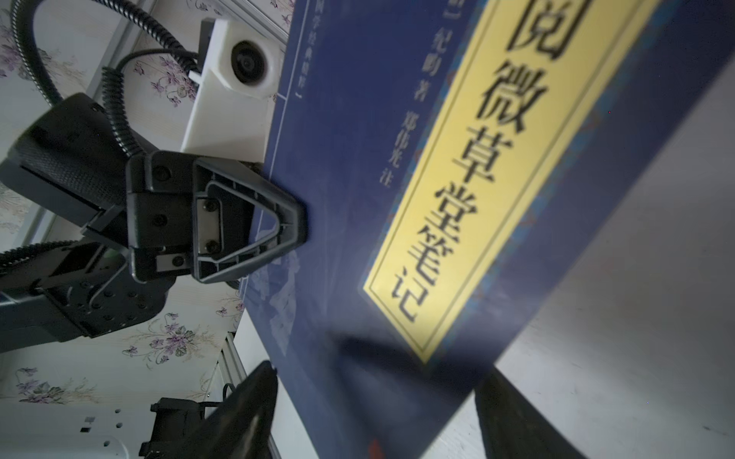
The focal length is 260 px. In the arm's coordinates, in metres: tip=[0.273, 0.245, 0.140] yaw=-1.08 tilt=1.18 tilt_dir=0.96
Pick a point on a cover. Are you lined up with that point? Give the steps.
Cover: pixel (458, 190)
Spot straight below the gripper: (368, 374)
Offset right in the image ≈ 0.056 m
Offset up in the image ≈ 0.037 m
Image right, in the arm's axes = (cos(yaw), sin(yaw)) = (cos(-1.08), sin(-1.08)) = (0.471, -0.882)
Image up, in the arm's axes = (-sin(yaw), cos(yaw)) = (0.882, 0.471)
Move = offset right × image right + offset up × image up = 0.056 × (0.471, -0.882) + 0.037 × (0.882, 0.471) = (0.059, -0.032) m
Goal = tip + move = (0.273, 0.245) + (0.059, -0.032) = (0.332, 0.213) m
Length of the move = √(0.059² + (-0.032)²) = 0.067 m
Lined up (within 0.02 m)? 0.067 ≥ 0.02, so no
